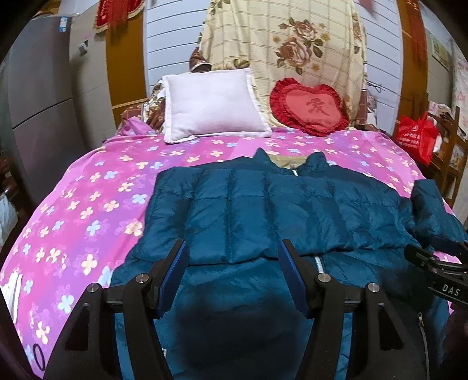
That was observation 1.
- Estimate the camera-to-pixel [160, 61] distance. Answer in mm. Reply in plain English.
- It's 824 mm away.
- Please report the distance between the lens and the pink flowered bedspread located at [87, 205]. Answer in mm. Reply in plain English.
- Somewhere near 335 mm.
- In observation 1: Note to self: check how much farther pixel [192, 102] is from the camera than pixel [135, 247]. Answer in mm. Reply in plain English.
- Around 412 mm deeper.
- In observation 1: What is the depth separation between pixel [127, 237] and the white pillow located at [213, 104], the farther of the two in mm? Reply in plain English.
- Looks like 360 mm.
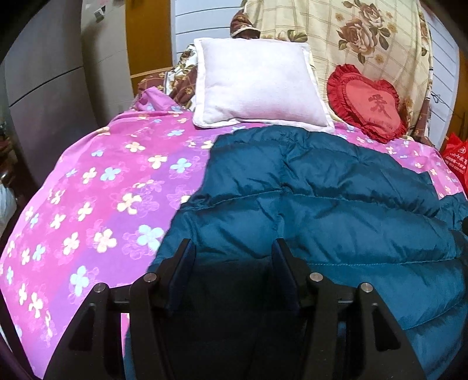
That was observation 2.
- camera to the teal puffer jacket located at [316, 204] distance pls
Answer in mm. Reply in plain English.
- I'd estimate 126 mm.
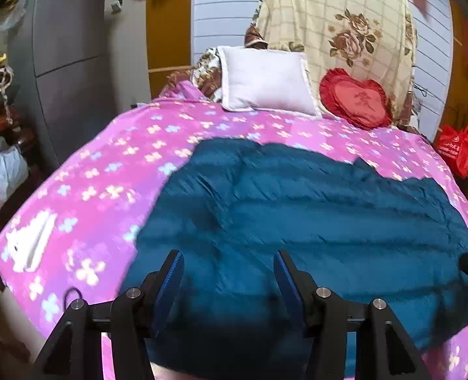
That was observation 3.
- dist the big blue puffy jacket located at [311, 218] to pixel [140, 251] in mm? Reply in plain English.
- About 160 mm, straight-line.
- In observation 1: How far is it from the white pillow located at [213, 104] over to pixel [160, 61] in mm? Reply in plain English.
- About 660 mm apart.
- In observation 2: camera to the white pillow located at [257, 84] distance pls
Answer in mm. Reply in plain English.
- Maybe 417 mm.
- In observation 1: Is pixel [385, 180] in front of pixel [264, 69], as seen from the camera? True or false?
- True.
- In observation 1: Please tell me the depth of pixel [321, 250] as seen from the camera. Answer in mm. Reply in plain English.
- About 210 mm from the camera.
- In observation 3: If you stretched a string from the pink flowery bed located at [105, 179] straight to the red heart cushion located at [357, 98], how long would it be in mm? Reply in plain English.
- Around 1124 mm.
